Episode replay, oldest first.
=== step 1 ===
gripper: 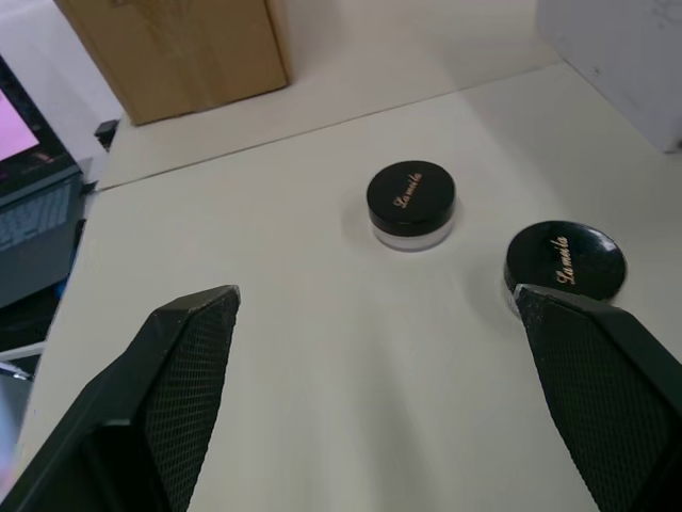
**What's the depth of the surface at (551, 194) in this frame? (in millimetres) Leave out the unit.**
254

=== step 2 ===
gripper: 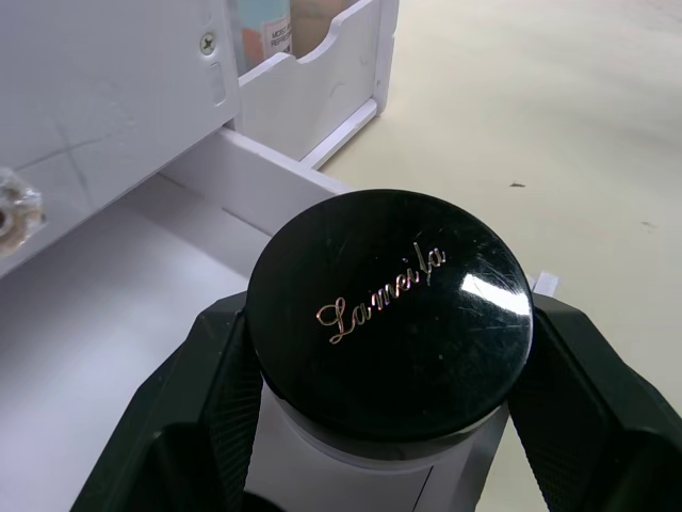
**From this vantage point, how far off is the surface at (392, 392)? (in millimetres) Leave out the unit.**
65

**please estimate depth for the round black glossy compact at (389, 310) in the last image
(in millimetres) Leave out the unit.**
71

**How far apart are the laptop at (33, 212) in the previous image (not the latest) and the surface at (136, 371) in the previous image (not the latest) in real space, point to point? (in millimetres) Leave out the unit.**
721

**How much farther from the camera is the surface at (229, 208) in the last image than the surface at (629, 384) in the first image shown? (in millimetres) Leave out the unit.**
100

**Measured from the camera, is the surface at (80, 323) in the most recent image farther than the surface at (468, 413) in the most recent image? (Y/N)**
Y

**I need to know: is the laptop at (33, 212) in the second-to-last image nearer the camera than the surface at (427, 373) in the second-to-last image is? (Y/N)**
N

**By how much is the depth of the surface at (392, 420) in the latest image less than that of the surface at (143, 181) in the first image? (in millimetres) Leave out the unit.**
312

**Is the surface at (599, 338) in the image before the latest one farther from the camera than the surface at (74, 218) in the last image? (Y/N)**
N

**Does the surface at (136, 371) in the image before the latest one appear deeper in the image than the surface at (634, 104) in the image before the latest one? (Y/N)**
N

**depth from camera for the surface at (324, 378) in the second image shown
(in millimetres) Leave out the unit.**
66

